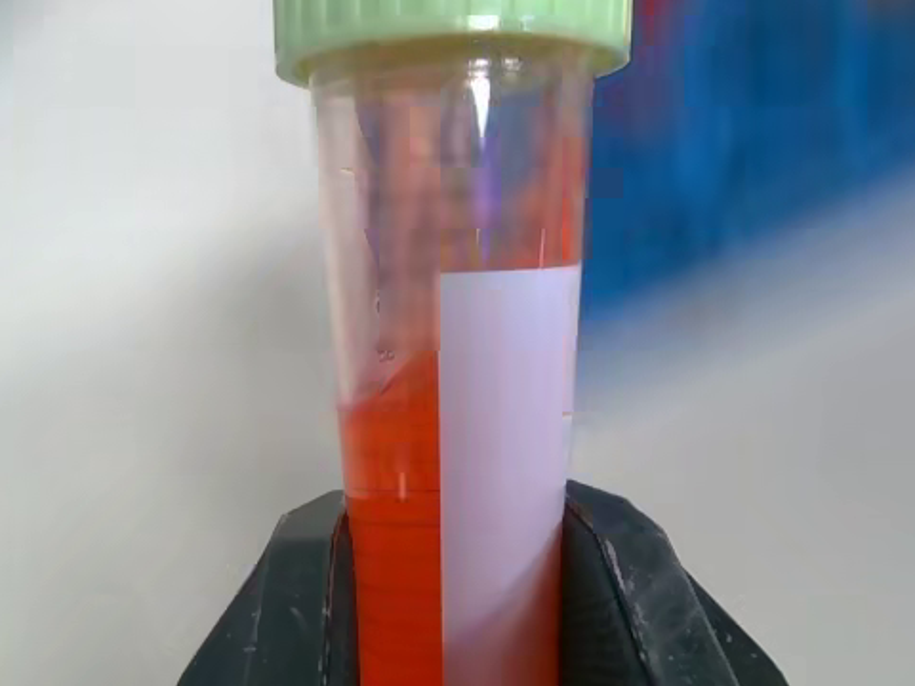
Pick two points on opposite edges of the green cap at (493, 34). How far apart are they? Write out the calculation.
True size ≈ 3.2 cm
Edges: (275, 34), (630, 34)
Size in the image = 630 − 275 = 355 px
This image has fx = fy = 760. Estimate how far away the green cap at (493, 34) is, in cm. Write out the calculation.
Distance from the camera = focal length × true size ÷ size in the image = 760 × 3.2 ÷ 355 = 6.9 cm
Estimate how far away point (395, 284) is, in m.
0.071
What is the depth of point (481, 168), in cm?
6.7
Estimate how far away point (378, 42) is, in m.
0.063
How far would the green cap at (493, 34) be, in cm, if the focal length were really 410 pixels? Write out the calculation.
Distance from the camera = focal length × true size ÷ size in the image = 410 × 3.2 ÷ 355 = 3.7 cm
